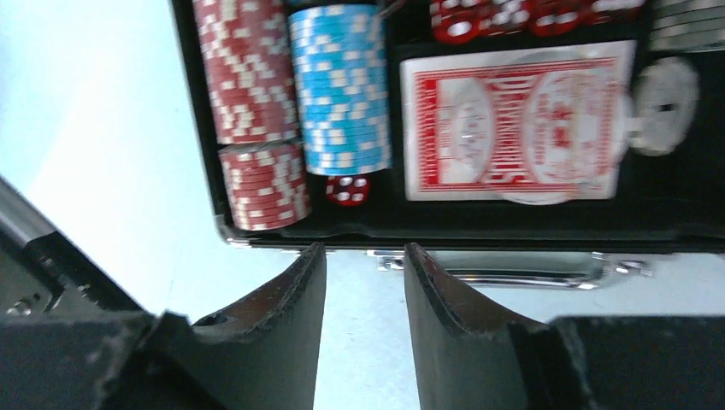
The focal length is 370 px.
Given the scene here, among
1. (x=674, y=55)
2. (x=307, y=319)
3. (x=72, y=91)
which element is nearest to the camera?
(x=307, y=319)

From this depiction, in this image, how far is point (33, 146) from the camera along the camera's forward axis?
0.820ft

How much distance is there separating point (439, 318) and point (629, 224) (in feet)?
0.400

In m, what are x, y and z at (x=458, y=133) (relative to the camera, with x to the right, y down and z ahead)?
(0.042, -0.033, 0.166)

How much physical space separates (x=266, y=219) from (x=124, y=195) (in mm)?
137

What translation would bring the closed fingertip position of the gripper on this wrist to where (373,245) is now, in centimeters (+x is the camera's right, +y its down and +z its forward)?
(0.4, 0.2, 3.0)

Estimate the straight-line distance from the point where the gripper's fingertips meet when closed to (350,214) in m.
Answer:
0.038

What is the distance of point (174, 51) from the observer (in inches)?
8.24

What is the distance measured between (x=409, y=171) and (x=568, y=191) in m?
0.071

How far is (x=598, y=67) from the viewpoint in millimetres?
145

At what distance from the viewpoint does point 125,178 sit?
24.3cm

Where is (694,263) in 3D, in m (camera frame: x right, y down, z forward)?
(0.169, 0.030, 0.187)

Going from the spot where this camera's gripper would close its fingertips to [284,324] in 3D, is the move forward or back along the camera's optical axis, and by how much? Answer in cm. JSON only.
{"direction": "back", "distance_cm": 6.9}

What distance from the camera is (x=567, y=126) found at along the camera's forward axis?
153mm

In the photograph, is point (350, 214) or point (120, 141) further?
point (120, 141)

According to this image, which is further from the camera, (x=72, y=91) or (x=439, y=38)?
(x=72, y=91)

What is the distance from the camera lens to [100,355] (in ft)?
0.106

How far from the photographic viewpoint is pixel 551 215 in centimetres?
16.2

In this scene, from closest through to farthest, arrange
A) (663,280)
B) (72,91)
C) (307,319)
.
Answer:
(307,319)
(663,280)
(72,91)

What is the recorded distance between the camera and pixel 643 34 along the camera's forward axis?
14.1cm

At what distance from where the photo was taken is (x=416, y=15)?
0.515ft

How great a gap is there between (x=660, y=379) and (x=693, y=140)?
17.7 centimetres

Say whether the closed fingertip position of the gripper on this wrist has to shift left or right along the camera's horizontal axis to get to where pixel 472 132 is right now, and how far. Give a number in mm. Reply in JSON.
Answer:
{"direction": "right", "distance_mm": 48}

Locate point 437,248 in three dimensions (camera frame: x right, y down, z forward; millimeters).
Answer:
(34, 20, 174)

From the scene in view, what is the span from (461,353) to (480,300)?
28mm

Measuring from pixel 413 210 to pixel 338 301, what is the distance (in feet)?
0.304

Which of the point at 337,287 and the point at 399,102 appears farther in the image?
the point at 337,287
